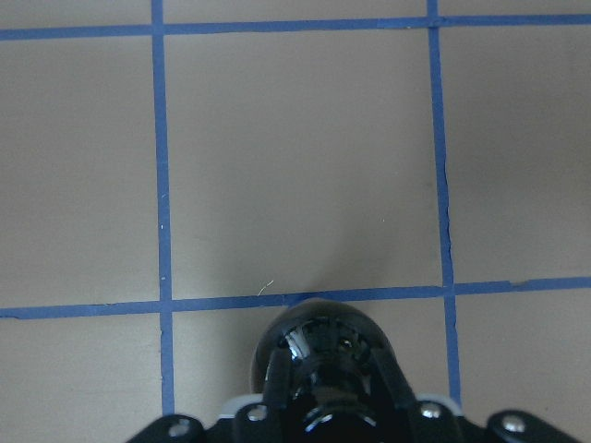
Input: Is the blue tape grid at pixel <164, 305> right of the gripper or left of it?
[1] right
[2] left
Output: [2] left
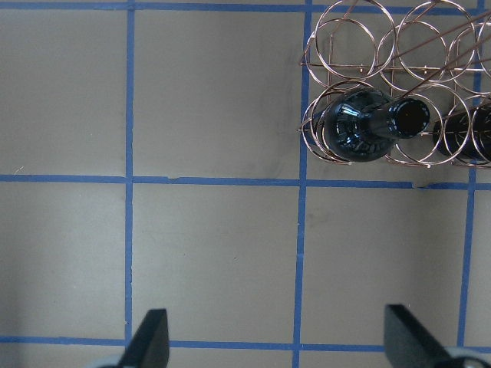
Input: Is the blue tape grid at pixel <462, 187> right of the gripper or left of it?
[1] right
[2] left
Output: [1] right
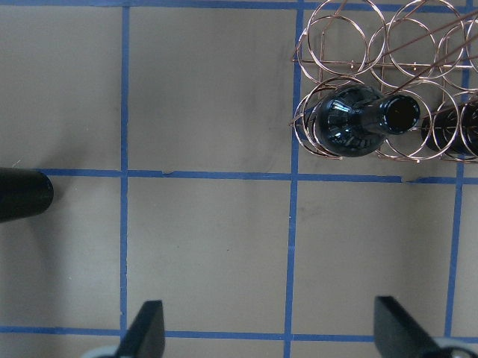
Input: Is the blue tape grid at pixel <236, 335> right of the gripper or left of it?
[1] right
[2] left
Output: [2] left
